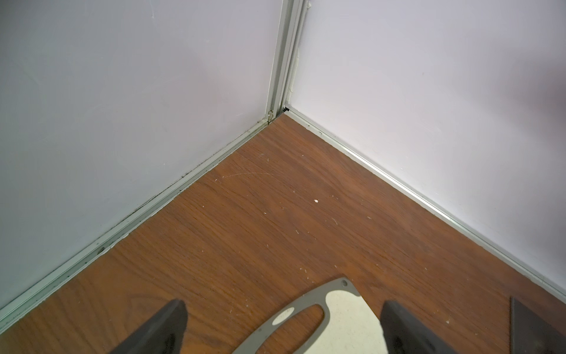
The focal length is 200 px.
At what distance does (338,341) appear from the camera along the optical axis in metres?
0.23

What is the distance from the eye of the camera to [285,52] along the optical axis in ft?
1.18

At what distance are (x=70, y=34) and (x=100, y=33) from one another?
0.065 feet

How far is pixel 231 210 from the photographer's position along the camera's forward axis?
0.29 metres

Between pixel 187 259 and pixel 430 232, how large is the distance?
0.39 metres

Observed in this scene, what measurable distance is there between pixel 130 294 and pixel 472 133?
1.642ft

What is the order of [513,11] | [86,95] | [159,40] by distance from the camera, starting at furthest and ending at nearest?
[513,11] → [159,40] → [86,95]

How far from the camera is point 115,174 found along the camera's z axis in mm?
235

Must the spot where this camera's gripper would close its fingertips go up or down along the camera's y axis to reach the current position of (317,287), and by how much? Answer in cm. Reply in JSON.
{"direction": "down", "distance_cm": 6.8}

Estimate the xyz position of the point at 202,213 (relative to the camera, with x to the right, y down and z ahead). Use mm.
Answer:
(-112, 33, 279)

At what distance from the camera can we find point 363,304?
0.26 metres

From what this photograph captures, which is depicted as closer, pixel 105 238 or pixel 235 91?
pixel 105 238

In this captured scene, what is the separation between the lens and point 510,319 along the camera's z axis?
11.35 inches

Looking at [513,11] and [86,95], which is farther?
[513,11]

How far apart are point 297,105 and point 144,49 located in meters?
0.30

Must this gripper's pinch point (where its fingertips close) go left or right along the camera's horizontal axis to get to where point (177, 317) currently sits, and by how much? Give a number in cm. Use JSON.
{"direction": "left", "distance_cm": 4.6}

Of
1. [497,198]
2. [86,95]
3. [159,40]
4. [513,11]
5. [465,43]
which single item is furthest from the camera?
[497,198]

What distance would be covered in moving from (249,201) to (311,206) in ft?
0.32

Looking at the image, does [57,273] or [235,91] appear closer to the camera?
[57,273]

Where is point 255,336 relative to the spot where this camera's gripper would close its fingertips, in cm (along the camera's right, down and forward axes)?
(-3.0, 9.8, 11.8)

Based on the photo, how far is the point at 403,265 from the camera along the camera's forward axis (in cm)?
30.0

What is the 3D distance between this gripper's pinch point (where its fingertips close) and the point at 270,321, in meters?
0.16

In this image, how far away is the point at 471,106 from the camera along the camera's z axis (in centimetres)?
28.9

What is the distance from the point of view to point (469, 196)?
14.18 inches

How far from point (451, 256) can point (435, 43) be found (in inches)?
11.91

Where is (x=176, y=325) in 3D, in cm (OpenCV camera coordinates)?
(-4.5, 5.4, 8.4)

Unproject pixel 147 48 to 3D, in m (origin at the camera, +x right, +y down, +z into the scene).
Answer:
(-0.131, -0.128, 0.193)
